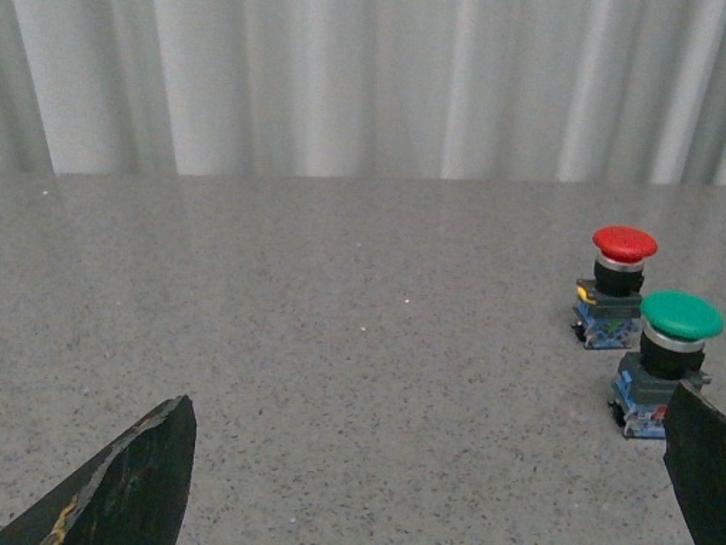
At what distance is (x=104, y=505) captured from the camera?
70mm

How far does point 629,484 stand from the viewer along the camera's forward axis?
0.906ft

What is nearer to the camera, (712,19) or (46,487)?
(46,487)

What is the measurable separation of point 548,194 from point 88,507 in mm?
664

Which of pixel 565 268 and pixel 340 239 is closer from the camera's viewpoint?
pixel 565 268

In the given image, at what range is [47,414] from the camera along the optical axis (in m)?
0.319

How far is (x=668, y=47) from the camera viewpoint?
0.646 meters

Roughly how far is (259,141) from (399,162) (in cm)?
17.2

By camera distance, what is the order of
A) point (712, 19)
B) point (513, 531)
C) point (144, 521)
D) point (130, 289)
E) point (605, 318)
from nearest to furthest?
point (144, 521) < point (513, 531) < point (605, 318) < point (130, 289) < point (712, 19)

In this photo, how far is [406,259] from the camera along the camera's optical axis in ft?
1.648

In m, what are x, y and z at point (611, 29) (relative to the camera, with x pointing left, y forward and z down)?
(-0.272, 0.623, -0.266)

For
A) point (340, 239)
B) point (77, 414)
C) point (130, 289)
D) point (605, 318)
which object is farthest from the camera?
point (340, 239)

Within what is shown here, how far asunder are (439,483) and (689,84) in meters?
0.591

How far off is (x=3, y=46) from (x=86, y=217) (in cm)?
25.1

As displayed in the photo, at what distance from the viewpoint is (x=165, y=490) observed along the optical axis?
8.6 centimetres

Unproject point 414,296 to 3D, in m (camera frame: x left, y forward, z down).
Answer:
(-0.040, 0.442, 0.019)

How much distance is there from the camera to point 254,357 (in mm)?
370

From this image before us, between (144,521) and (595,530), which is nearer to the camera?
(144,521)

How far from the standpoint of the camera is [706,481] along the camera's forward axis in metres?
0.086

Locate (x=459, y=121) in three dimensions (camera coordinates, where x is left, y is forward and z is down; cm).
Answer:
(-11.2, 66.7, -17.6)

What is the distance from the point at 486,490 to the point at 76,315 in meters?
0.314

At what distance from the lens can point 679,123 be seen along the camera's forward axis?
2.178ft

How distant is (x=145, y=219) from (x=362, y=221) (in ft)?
0.722
